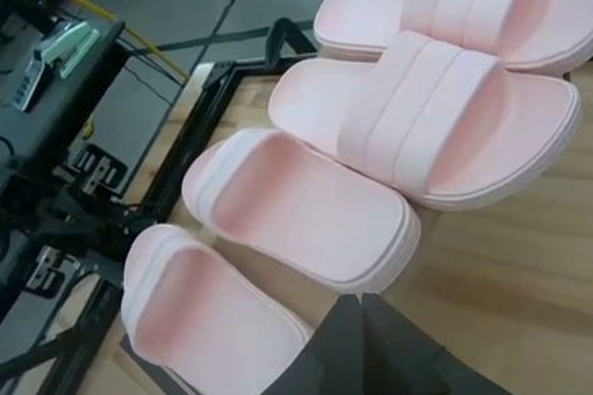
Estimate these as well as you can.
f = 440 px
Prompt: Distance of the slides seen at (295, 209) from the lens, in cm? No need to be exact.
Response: Roughly 34 cm.

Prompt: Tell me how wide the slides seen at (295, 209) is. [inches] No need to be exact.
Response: Something like 3 in.

